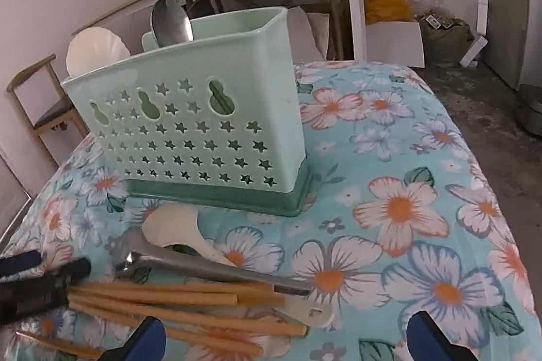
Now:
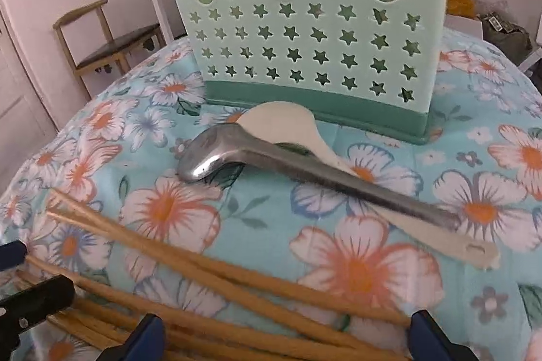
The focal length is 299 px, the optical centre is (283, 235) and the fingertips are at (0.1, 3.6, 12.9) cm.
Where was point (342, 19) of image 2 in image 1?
[200, 132]
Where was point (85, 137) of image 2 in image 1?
[45, 239]
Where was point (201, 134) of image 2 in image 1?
[124, 233]
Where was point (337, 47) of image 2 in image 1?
[205, 152]
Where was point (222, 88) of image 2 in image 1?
[138, 184]
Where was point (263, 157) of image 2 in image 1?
[156, 261]
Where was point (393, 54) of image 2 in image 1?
[248, 153]
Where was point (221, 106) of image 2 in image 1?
[140, 199]
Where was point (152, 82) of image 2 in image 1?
[87, 176]
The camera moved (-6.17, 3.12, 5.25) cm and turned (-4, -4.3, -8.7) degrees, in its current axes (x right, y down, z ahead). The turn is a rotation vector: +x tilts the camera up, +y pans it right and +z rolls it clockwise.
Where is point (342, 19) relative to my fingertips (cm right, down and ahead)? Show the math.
Same point in image 1: (200, 132)
Lens distortion: too large to triangulate
Depth ≈ 13.2 cm
Right of the camera ≈ 3.2 cm
Down from the camera ≈ -12.0 cm
Offset = (right, down, depth) − fingertips = (3.2, -12.0, 13.2) − (0.1, 3.6, 12.9) = (3.1, -15.6, 0.3) cm
Between the fingers? no
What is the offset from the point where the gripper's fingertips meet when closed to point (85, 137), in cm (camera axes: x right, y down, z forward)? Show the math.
Same point in image 1: (45, 239)
Lens distortion: too large to triangulate
Depth ≈ 20.9 cm
Right of the camera ≈ -17.4 cm
Down from the camera ≈ -8.6 cm
Offset = (right, down, depth) − fingertips = (-17.4, -8.6, 20.9) − (0.1, 3.6, 12.9) = (-17.5, -12.2, 8.0) cm
Between the fingers? no
